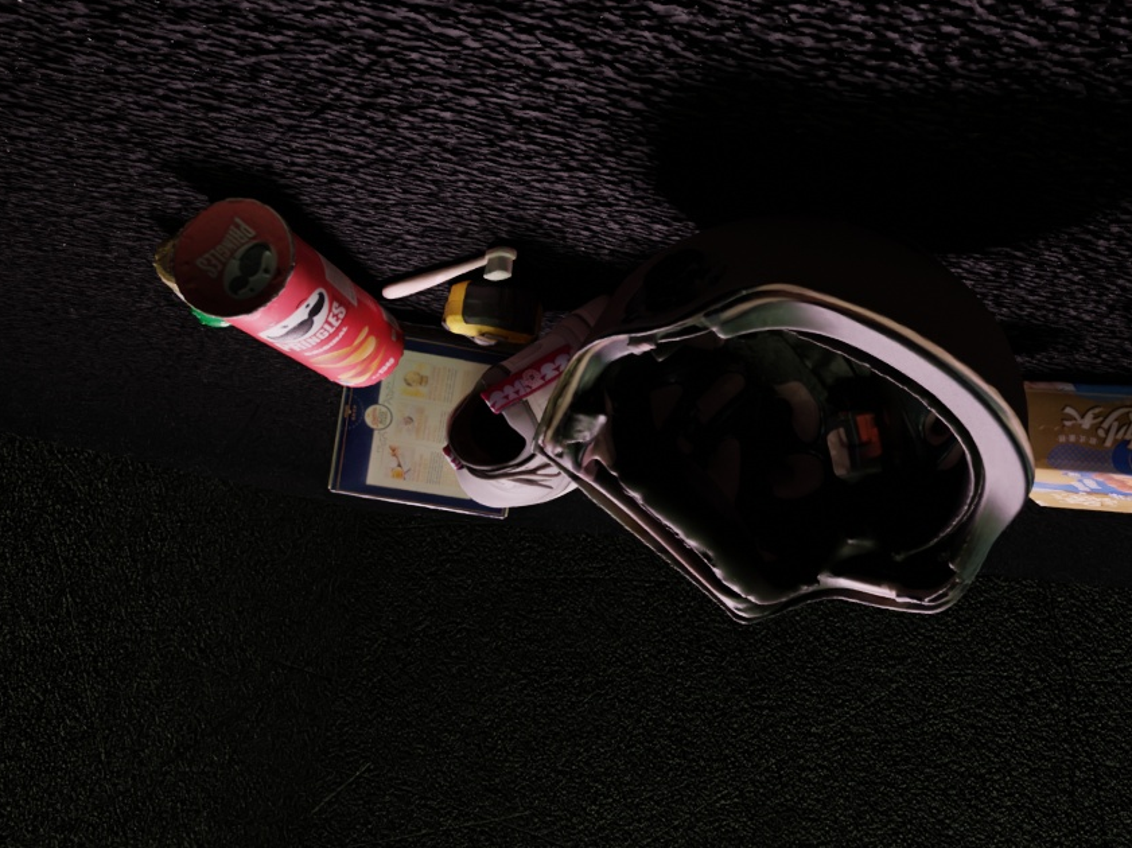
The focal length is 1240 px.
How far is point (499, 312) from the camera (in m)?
0.834
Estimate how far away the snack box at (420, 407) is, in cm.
100.2
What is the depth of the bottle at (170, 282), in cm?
85.4
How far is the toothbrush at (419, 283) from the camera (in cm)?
81.4
